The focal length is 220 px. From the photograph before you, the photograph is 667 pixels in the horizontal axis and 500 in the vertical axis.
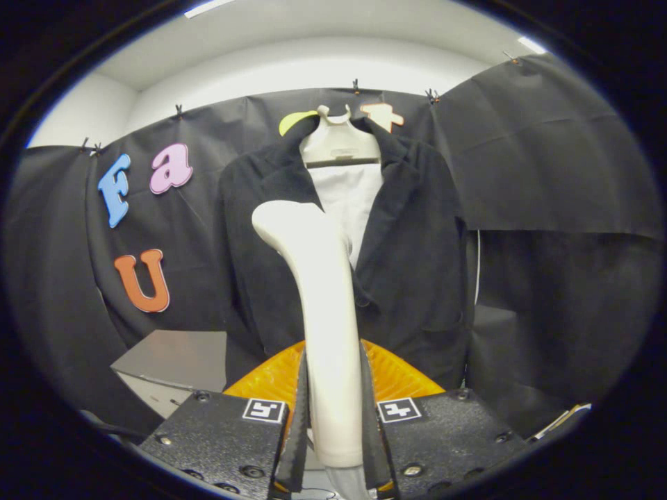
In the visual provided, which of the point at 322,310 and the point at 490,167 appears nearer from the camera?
the point at 322,310

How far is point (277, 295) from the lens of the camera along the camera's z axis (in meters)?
0.297

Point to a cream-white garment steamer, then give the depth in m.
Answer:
(319,292), 0.127 m

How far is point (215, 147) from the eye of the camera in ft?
2.155

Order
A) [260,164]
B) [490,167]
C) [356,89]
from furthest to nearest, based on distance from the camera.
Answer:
1. [356,89]
2. [490,167]
3. [260,164]

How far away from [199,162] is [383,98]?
0.859m

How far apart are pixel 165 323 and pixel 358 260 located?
86.9 cm

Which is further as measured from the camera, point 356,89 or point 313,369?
point 356,89

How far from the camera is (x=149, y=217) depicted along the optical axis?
24.51 inches

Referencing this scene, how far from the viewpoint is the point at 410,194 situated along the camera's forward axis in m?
0.323

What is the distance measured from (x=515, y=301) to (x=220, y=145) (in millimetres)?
1333

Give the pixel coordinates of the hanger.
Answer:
[338, 143]

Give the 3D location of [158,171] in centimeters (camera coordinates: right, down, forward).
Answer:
(-67.6, -34.9, 60.6)

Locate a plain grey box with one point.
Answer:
(174, 362)

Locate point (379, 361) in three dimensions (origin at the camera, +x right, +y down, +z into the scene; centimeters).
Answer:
(2.5, 7.0, 10.6)

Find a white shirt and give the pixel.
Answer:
(350, 198)

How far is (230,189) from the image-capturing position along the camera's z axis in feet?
1.041

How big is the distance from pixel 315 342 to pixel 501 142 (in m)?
0.876

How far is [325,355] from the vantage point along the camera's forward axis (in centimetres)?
10.9

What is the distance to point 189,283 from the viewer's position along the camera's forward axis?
0.685m

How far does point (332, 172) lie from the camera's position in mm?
322

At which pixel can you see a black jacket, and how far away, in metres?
(414, 257), 0.327 metres
